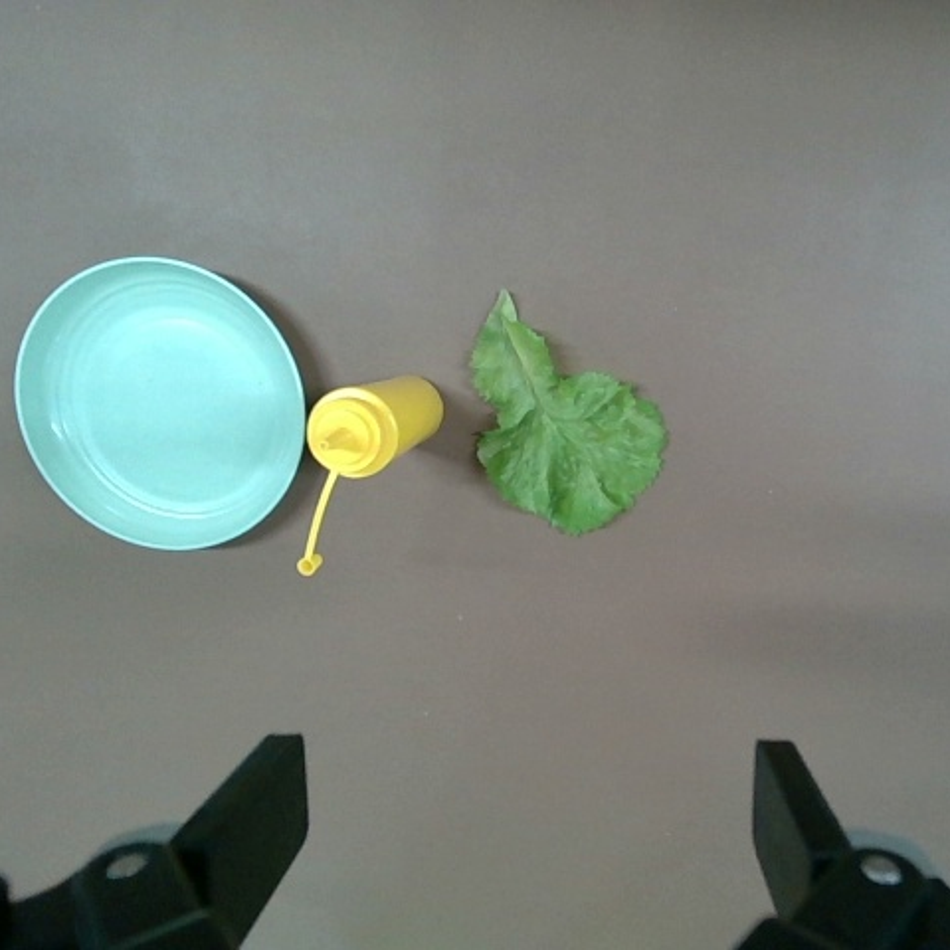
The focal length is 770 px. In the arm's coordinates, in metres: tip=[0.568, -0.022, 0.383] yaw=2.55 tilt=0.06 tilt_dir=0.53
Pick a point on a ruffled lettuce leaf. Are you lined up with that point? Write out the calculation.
Ruffled lettuce leaf: pixel (569, 432)
Spot straight below the gripper: (579, 472)
Error right in the image ≈ -0.007 m
Error up in the image ≈ 0.028 m
Image right, in the arm's axes = (cos(yaw), sin(yaw)) = (cos(2.55), sin(2.55)) = (-0.830, 0.558)
Image up, in the arm's axes = (-sin(yaw), cos(yaw)) = (-0.558, -0.830)
Move = error right * image right + error up * image up = -0.007 * (-0.830, 0.558) + 0.028 * (-0.558, -0.830) = (-0.010, -0.027) m
Goal = tip + move = (0.568, -0.022) + (-0.010, -0.027) = (0.558, -0.049) m
Length of the move = sqrt((-0.010)^2 + (-0.027)^2) = 0.029 m
Lined up (within 0.02 m)? 0.029 >= 0.02, so no
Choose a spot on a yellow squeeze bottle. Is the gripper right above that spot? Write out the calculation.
Yellow squeeze bottle: pixel (375, 424)
Spot straight below the gripper: (579, 472)
Error right in the image ≈ -0.101 m
Error up in the image ≈ 0.049 m
Image right, in the arm's axes = (cos(yaw), sin(yaw)) = (cos(2.55), sin(2.55)) = (-0.830, 0.558)
Image up, in the arm's axes = (-sin(yaw), cos(yaw)) = (-0.558, -0.830)
Move = error right * image right + error up * image up = -0.101 * (-0.830, 0.558) + 0.049 * (-0.558, -0.830) = (0.056, -0.097) m
Goal = tip + move = (0.568, -0.022) + (0.056, -0.097) = (0.624, -0.119) m
Length of the move = sqrt(0.056^2 + (-0.097)^2) = 0.112 m
Lined up (within 0.02 m)? 0.112 >= 0.02, so no
